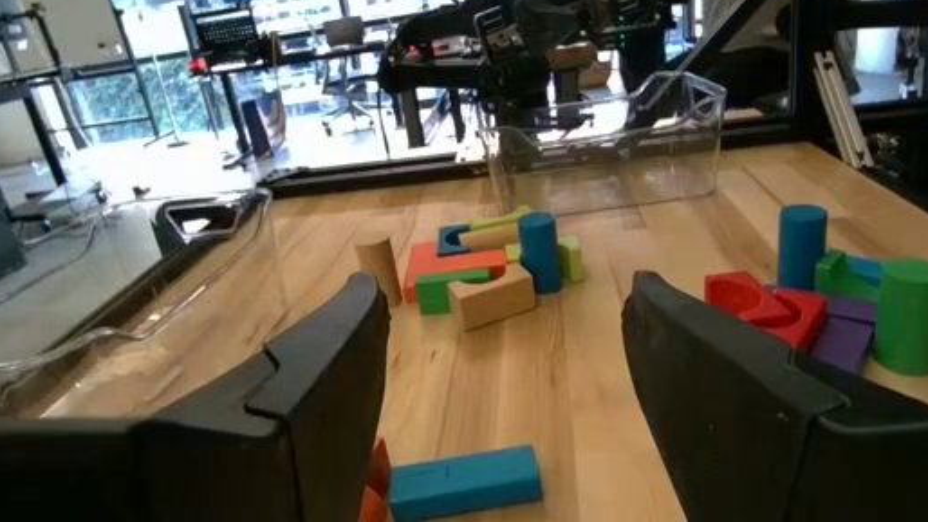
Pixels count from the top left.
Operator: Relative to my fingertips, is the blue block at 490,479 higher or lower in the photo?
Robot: lower
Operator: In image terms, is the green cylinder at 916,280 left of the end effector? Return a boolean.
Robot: false
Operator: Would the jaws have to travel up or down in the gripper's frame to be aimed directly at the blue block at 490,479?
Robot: down
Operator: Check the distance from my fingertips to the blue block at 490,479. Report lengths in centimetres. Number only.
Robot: 19.9
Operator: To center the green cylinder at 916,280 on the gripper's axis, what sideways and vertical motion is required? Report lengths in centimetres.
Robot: 23.0 right, then 8.5 down
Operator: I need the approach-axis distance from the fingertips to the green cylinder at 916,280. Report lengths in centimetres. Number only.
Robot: 17.2
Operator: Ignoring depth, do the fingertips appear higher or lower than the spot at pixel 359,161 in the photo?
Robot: lower
